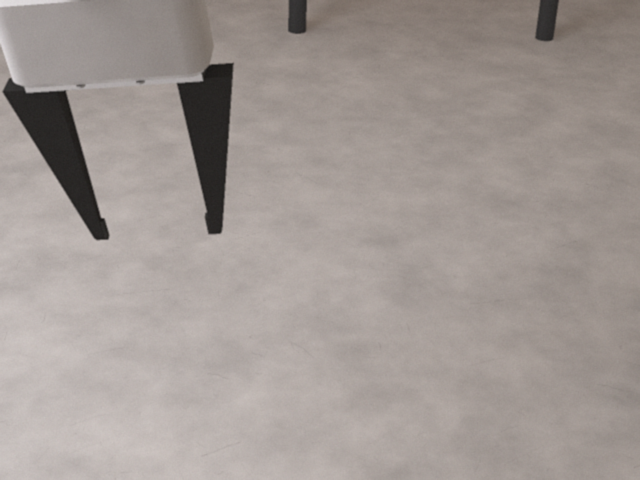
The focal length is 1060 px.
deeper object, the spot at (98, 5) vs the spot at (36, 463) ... the spot at (36, 463)
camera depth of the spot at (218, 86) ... 23.5 in
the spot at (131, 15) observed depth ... 21.9 in
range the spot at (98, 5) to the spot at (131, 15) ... 0.7 in
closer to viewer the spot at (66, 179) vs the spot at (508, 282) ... the spot at (66, 179)
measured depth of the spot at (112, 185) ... 46.1 in
